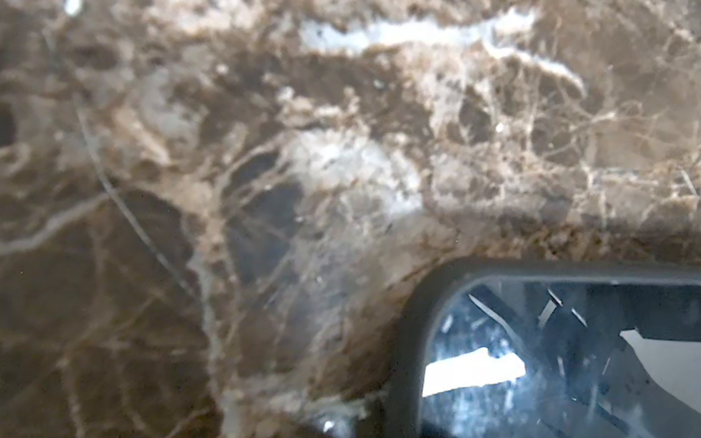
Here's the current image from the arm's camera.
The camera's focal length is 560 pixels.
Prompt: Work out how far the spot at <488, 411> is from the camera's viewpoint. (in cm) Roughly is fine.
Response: 10

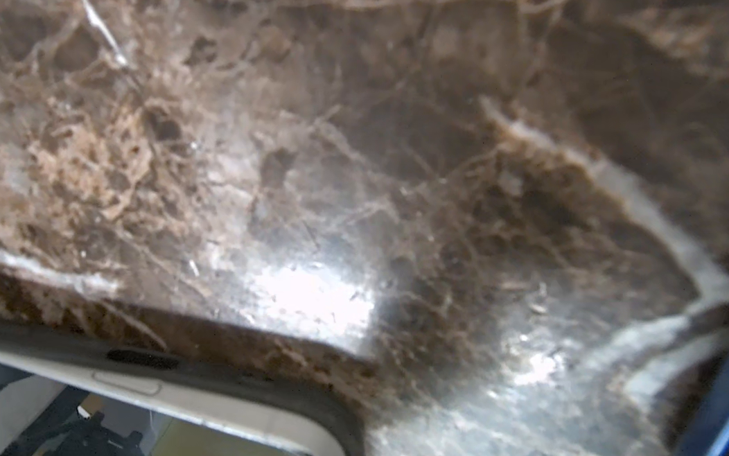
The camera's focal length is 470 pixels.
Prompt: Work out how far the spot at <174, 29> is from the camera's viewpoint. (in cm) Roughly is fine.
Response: 8

